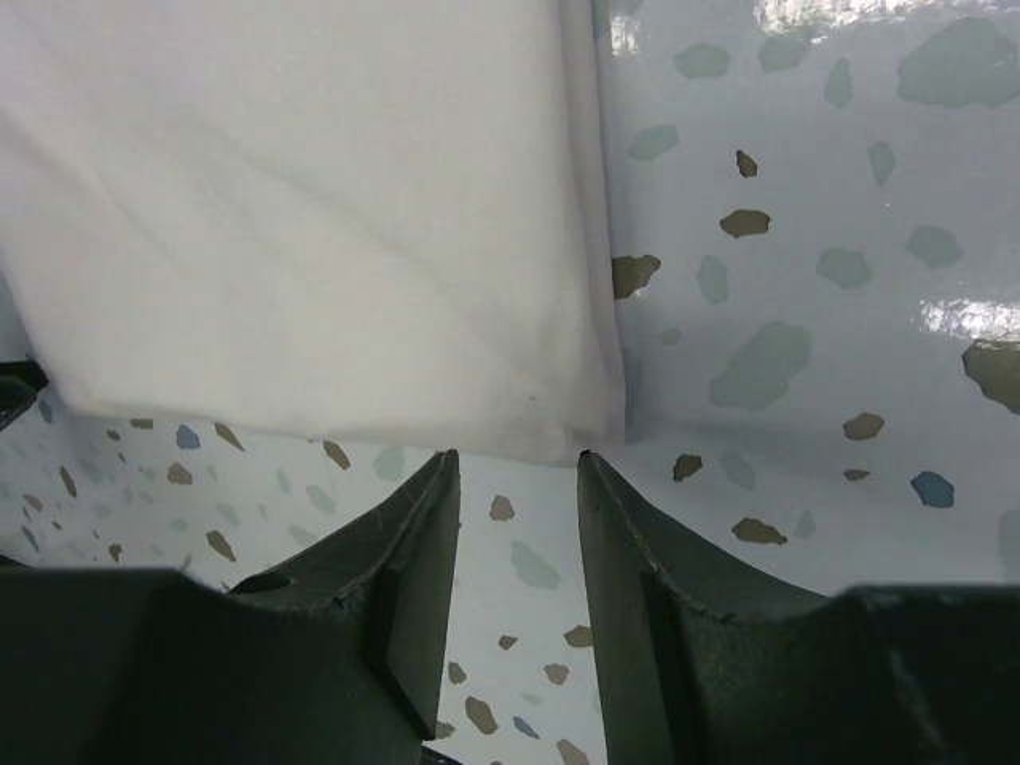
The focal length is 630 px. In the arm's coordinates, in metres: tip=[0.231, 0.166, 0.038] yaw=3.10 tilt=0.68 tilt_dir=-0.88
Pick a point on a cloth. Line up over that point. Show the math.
Cloth: at (313, 219)
Going straight down, the gripper lands at: (566, 423)
Gap right in the image ≈ -0.074 m
Gap up in the image ≈ 0.052 m
Image right, in the arm's axes = (cos(yaw), sin(yaw)) = (cos(3.10), sin(3.10)) = (-0.999, 0.042)
Image up, in the arm's axes = (-sin(yaw), cos(yaw)) = (-0.042, -0.999)
Move = gap right * image right + gap up * image up = -0.074 * (-0.999, 0.042) + 0.052 * (-0.042, -0.999) = (0.072, -0.055) m
Goal = tip + move = (0.231, 0.166) + (0.072, -0.055) = (0.303, 0.111) m
Length of the move = sqrt(0.072^2 + (-0.055)^2) = 0.091 m
Already lined up (within 0.02 m)? 0.091 >= 0.02, so no
